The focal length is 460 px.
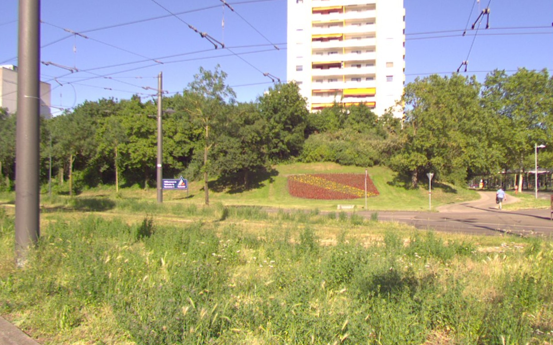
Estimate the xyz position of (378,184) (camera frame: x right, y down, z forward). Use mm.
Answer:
(10811, 1274, 47829)

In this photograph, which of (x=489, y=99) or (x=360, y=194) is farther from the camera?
(x=489, y=99)

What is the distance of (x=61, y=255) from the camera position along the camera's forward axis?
7.48 meters

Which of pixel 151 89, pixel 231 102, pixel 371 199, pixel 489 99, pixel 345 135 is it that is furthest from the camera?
pixel 489 99

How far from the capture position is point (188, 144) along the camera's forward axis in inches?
2223

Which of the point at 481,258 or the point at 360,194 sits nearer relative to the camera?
the point at 481,258

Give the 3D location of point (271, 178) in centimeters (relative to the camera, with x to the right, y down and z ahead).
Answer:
(-47, 59, 5096)

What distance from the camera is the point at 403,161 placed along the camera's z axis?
4475 centimetres

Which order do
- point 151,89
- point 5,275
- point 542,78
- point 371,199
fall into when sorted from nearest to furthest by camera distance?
1. point 5,275
2. point 151,89
3. point 371,199
4. point 542,78

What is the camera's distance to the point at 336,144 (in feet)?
175

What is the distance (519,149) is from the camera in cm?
7491

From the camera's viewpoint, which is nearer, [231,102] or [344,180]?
[231,102]

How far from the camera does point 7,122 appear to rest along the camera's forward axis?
5514 cm

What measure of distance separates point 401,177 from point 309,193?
12167 millimetres

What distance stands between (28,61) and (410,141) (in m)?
46.2

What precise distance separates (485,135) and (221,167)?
146ft

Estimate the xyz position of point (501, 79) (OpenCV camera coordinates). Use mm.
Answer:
(36015, -14516, 70786)

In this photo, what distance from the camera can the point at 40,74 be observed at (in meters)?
7.64

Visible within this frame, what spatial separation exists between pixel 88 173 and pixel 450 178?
55.0 meters

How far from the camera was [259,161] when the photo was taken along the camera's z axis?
44601 mm

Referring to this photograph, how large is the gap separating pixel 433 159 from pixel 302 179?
1392 cm

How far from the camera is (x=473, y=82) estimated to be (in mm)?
72717

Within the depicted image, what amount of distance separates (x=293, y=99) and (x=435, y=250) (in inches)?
1763
